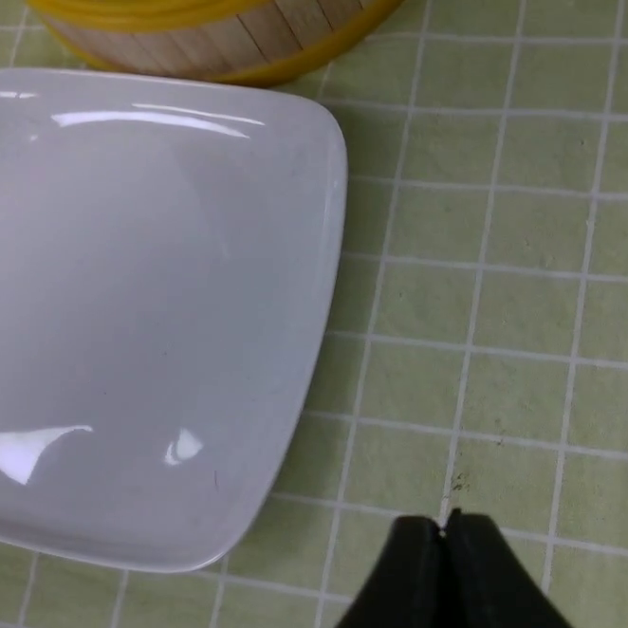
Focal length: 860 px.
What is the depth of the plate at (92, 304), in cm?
41.7
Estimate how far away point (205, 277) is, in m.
0.418
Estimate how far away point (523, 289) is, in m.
0.387
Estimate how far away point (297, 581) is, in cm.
37.8
